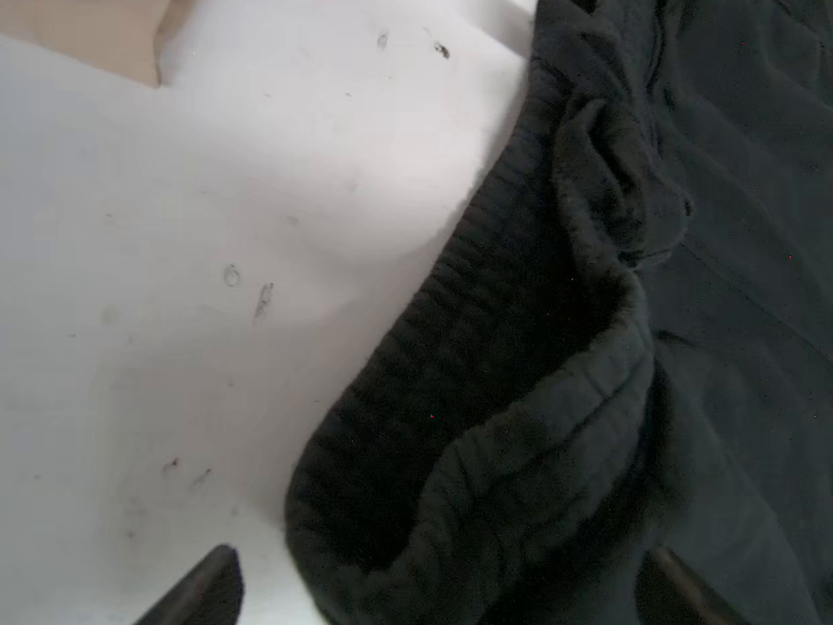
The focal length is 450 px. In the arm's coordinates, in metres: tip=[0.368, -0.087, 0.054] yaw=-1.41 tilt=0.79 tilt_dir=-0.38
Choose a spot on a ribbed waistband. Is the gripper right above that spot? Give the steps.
Ribbed waistband: pixel (491, 348)
Going straight down, the gripper lands at: (363, 523)
Gap right in the image ≈ 0.036 m
Gap up in the image ≈ 0.048 m
Image right, in the arm's axes = (cos(yaw), sin(yaw)) = (cos(-1.41), sin(-1.41)) = (0.160, -0.987)
Image up, in the arm's axes = (-sin(yaw), cos(yaw)) = (0.987, 0.160)
Move = gap right · image right + gap up · image up = 0.036 · (0.160, -0.987) + 0.048 · (0.987, 0.160) = (0.053, -0.028) m
Goal = tip + move = (0.368, -0.087) + (0.053, -0.028) = (0.421, -0.115) m
Distance to move = √(0.053² + (-0.028)²) = 0.060 m
Lined up (within 0.02 m)? 0.060 ≥ 0.02, so no
